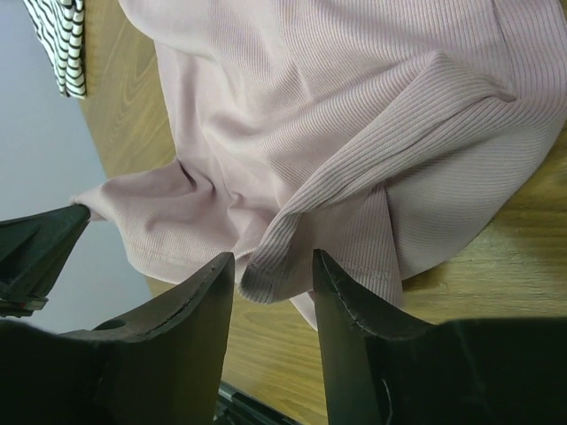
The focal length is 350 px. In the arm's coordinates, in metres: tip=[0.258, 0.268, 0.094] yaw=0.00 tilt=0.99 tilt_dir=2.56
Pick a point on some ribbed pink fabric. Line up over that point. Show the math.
Ribbed pink fabric: pixel (365, 132)
Going straight down, the gripper lands at: (272, 260)
Gap right in the picture: about 0.031 m
Gap up in the picture: about 0.055 m
Picture right, in the arm's axes = (cos(yaw), sin(yaw)) = (cos(0.00), sin(0.00)) = (1.000, 0.000)
Picture up, in the arm's axes = (-sin(yaw), cos(yaw)) = (0.000, 1.000)
Move = gap right * picture right + gap up * picture up = 0.031 * (1.000, 0.000) + 0.055 * (0.000, 1.000) = (0.031, 0.055) m
Target = tip + move = (0.258, 0.268) + (0.031, 0.055) = (0.289, 0.323) m
Length of the move = sqrt(0.031^2 + 0.055^2) = 0.063 m
Already lined up (within 0.02 m)? 0.063 >= 0.02, so no
